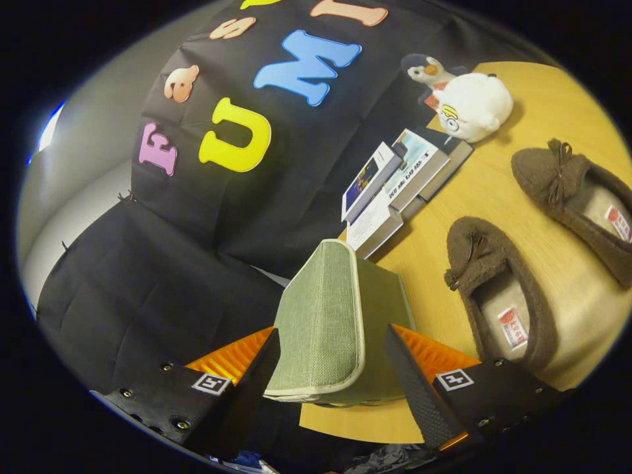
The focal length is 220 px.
The camera sees the green fabric storage box lid at pixel (320, 322) at a depth of 21.0 cm.
Looking through the camera, the spot at pixel (178, 151) is about 83.2 cm away.
The spot at pixel (350, 137) lies at roughly 70.8 cm from the camera.
